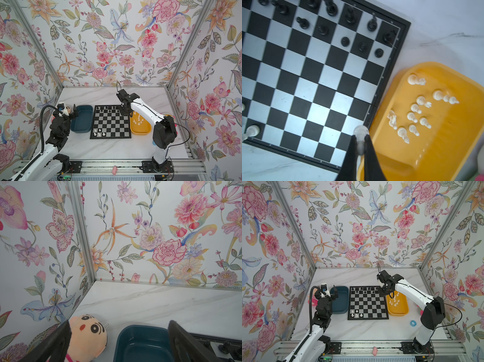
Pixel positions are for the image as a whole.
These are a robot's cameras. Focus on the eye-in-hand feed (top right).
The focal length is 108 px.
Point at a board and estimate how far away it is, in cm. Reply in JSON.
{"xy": [303, 75], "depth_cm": 20.0}
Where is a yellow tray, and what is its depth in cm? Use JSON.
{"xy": [459, 121], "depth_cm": 20.9}
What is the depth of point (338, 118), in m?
0.213
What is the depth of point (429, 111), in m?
0.237
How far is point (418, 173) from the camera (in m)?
0.244
